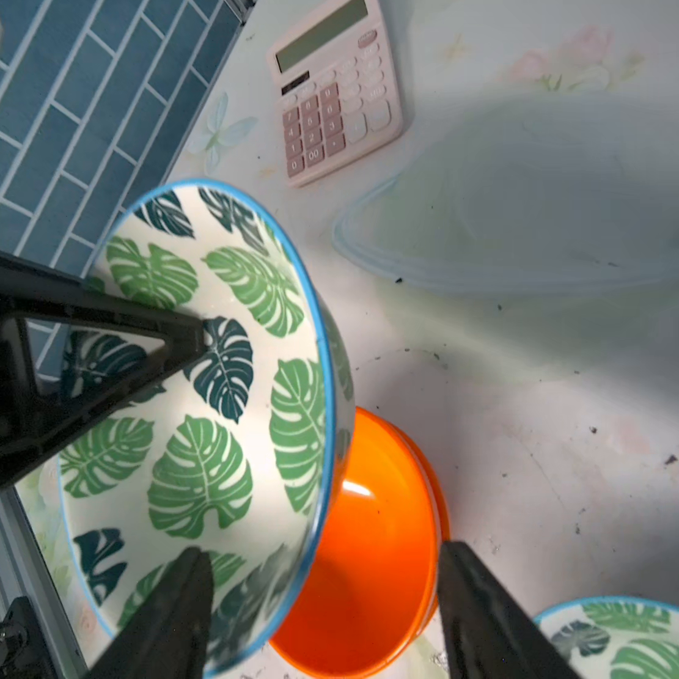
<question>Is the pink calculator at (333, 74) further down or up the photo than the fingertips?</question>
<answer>Up</answer>
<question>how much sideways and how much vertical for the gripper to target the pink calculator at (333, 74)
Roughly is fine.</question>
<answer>Right: 16 millimeters, up: 112 millimeters</answer>
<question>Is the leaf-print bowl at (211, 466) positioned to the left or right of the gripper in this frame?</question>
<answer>Left</answer>
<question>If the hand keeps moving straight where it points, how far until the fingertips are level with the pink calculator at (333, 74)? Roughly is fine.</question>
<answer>369 millimeters</answer>
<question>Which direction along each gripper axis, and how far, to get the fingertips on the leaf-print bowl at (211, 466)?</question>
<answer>Left: 42 millimeters, down: 33 millimeters, forward: 62 millimeters</answer>
